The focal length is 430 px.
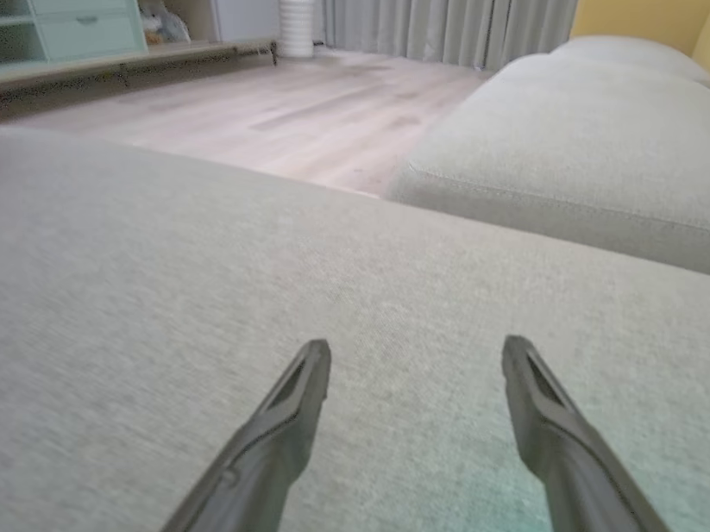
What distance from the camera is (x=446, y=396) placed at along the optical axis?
130 mm

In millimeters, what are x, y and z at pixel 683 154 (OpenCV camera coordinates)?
(363, -126, 441)

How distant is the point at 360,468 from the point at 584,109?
63.4 cm

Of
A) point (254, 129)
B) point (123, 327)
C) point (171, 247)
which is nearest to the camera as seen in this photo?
point (123, 327)

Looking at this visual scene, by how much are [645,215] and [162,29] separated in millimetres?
2671

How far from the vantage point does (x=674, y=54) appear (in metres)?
1.65

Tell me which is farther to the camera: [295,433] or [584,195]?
[584,195]

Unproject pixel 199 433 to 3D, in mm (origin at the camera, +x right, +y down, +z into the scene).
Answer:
(-44, 47, 121)

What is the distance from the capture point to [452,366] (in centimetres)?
14.2

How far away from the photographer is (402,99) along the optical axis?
232.5 centimetres

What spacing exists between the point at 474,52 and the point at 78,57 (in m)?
2.58

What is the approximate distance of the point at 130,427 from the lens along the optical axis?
4.87 inches

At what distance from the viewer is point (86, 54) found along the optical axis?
1.98m

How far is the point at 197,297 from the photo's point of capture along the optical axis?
17.7cm

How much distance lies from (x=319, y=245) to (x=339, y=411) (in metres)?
0.11

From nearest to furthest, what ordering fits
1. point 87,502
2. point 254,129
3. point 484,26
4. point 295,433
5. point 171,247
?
point 295,433, point 87,502, point 171,247, point 254,129, point 484,26

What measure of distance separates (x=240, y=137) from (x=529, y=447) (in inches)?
68.49

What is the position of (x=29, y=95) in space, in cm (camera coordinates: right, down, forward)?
(-144.9, -75.8, 213.6)

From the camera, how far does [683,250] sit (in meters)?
0.36

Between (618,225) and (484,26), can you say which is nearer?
(618,225)

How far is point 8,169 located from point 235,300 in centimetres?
24.2

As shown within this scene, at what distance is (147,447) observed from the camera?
0.385 feet

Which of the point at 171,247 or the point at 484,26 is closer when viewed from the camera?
the point at 171,247
